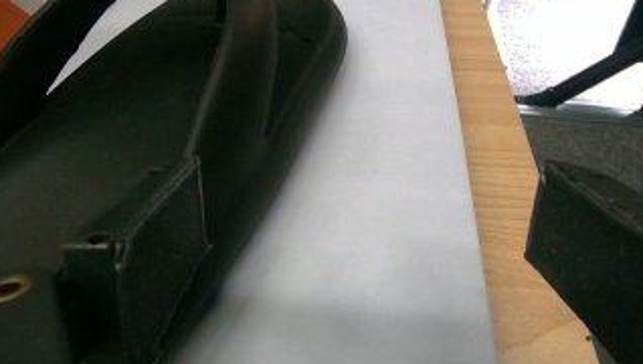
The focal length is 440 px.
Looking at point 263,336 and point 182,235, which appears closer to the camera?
point 182,235

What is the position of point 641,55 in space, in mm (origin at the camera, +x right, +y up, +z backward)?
(731, 288, -980)

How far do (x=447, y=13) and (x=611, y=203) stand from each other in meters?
0.280

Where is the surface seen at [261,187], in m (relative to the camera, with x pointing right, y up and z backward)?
(-0.020, -0.002, -0.147)

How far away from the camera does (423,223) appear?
0.161 m

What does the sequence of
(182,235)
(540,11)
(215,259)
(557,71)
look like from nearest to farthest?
(182,235) < (215,259) < (557,71) < (540,11)

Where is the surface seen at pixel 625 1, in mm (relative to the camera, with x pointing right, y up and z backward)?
(1197, 712, -1681)

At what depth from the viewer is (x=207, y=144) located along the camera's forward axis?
12.0 cm

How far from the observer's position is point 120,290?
6.4 cm

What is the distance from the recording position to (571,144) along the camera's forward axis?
1085 millimetres

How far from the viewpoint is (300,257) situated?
151 millimetres

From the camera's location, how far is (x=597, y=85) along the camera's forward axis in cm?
120.8

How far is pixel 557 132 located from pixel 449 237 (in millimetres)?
1121

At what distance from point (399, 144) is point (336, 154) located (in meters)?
0.029

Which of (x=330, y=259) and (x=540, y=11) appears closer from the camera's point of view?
(x=330, y=259)

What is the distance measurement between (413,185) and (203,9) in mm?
159

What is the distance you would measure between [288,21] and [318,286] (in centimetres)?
14.5

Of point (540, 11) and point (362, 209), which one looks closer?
point (362, 209)

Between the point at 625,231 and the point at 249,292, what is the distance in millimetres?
105

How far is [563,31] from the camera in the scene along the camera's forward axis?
150.2 centimetres

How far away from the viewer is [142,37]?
22.2 cm

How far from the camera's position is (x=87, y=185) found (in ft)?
0.495

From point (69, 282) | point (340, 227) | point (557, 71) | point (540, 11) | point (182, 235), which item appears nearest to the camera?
point (69, 282)
